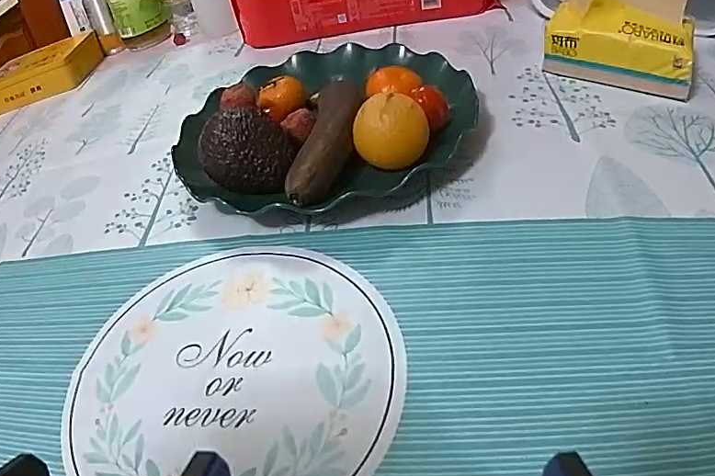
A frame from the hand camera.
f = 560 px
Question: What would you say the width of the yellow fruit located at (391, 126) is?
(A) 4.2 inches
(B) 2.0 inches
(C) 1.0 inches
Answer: (B) 2.0 inches

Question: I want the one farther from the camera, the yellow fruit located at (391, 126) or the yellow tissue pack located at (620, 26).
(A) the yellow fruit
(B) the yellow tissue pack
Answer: (B) the yellow tissue pack

